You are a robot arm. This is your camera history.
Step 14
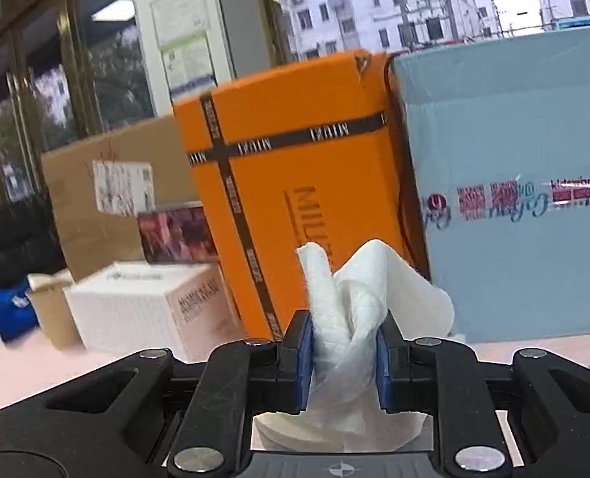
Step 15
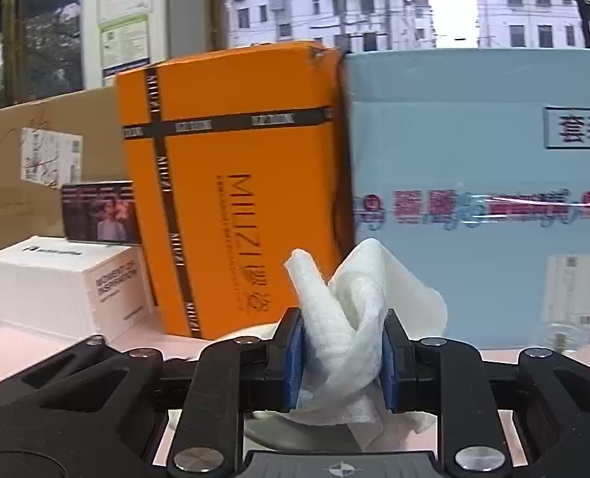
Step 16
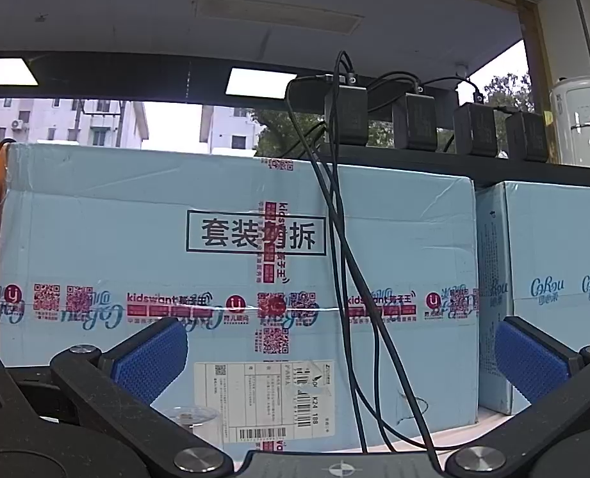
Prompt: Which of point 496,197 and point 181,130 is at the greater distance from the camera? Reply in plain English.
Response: Of the two, point 496,197 and point 181,130, the farther is point 181,130.

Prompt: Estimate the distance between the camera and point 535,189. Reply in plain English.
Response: From the look of it, point 535,189 is 54.2 cm from the camera.

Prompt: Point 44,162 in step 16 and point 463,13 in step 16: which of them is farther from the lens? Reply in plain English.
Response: Checking point 44,162 in step 16 against point 463,13 in step 16, the farther from the camera turns out to be point 463,13 in step 16.

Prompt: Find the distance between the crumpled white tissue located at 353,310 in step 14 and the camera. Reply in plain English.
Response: Seen from the camera, the crumpled white tissue located at 353,310 in step 14 lies at a depth of 12.4 cm.

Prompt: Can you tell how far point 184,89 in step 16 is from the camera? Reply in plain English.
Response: Relative to the camera, point 184,89 in step 16 sits at a depth of 379.1 cm.

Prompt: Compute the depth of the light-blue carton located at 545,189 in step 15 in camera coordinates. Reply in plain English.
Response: Measured from the camera, the light-blue carton located at 545,189 in step 15 is 38.4 cm away.

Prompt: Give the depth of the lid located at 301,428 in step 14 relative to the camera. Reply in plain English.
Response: The z-distance from the camera to the lid located at 301,428 in step 14 is 12.8 cm.

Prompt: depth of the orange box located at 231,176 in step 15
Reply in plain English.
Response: Measured from the camera, the orange box located at 231,176 in step 15 is 43.9 cm away.

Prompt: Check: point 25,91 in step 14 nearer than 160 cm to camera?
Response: No

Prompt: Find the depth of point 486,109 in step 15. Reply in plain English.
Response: The picture puts point 486,109 in step 15 at a depth of 38.0 cm.

